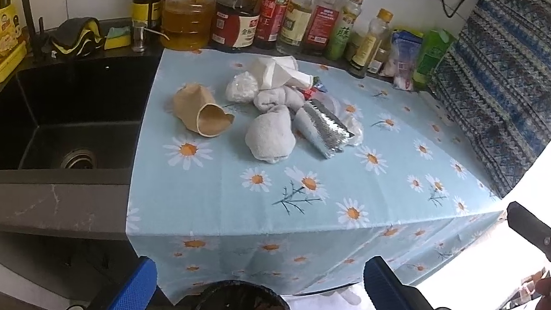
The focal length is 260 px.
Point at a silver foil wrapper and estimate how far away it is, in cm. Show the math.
Location: (315, 122)
Opposite edges: (301, 108), (343, 149)
Span in pixels = √((343 - 301)² + (149 - 108)²) = 59 px
Physical span ≈ 8.8 cm
Distance from the camera = focal length · physical span / span in pixels = 260 · 8.8 / 59 = 38.8 cm
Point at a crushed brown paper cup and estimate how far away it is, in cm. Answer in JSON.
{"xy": [194, 105], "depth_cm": 33.0}
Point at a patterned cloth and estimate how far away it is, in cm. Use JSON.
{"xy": [299, 224], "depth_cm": 32.3}
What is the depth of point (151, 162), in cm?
32.0
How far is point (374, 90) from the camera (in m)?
0.58
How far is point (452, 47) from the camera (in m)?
0.63
